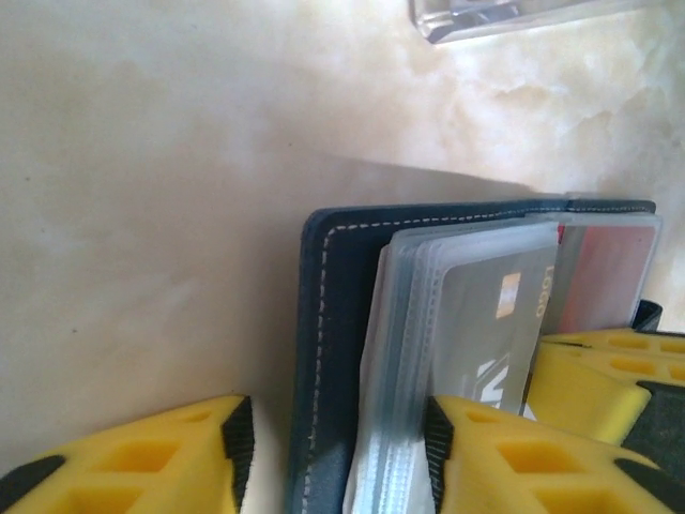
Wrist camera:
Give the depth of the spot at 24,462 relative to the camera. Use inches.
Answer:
Roughly 2.8 in from the viewpoint.
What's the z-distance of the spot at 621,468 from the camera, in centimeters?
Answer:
I'd estimate 6.1 cm.
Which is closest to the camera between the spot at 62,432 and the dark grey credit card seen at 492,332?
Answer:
The spot at 62,432 is the nearer one.
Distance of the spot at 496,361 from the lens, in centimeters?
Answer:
The depth is 10.8 cm.
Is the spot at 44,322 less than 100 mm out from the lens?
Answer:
yep
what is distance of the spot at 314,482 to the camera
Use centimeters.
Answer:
Maybe 9.3 cm.
